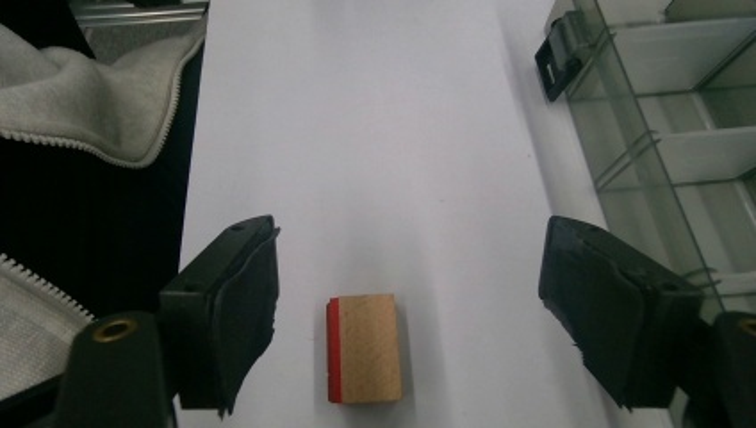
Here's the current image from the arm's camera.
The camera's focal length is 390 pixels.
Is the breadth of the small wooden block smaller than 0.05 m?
yep
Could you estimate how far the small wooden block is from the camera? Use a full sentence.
The depth of the small wooden block is 0.132 m.
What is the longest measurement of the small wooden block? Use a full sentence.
The actual length of the small wooden block is close to 0.035 m.
